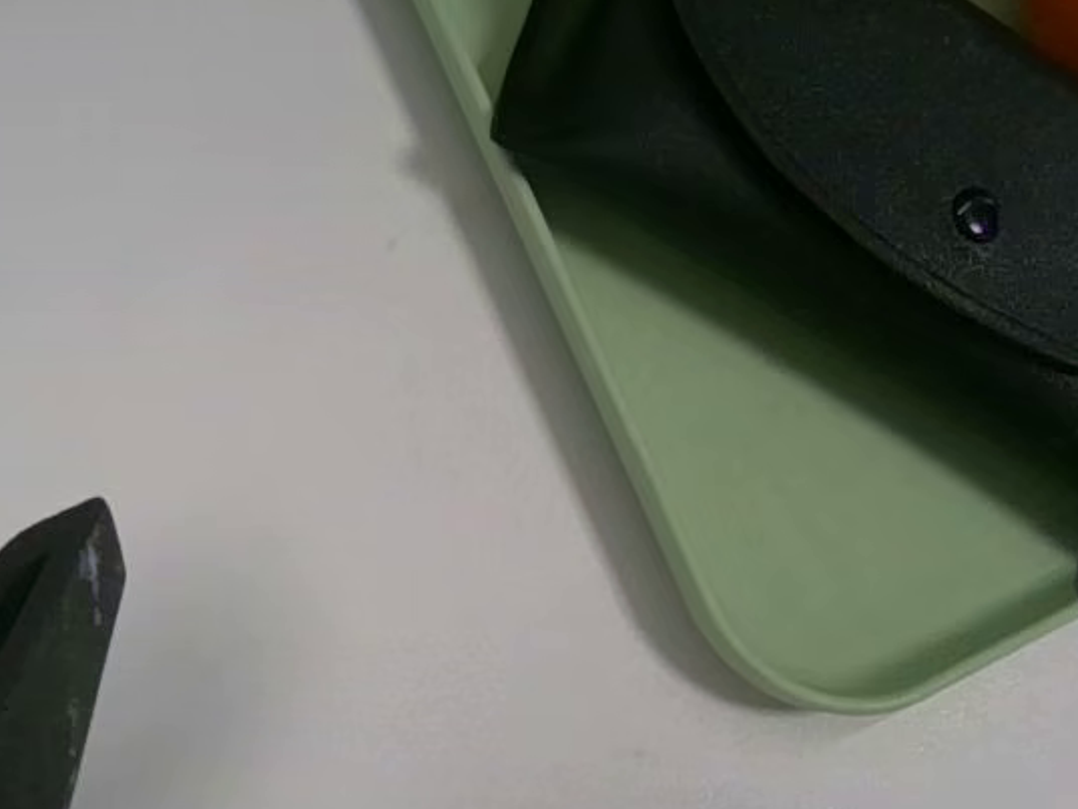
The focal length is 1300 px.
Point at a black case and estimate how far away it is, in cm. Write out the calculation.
Location: (769, 87)
Edges: (835, 320), (1005, 27)
Span in pixels = sqrt((1005 - 835)**2 + (320 - 27)**2) = 339 px
Real span ~ 6.2 cm
Distance from the camera = focal length * real span / span in pixels = 1300 * 6.2 / 339 = 23.8 cm
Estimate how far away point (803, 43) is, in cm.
22.5
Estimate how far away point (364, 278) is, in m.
0.241
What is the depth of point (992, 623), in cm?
25.9
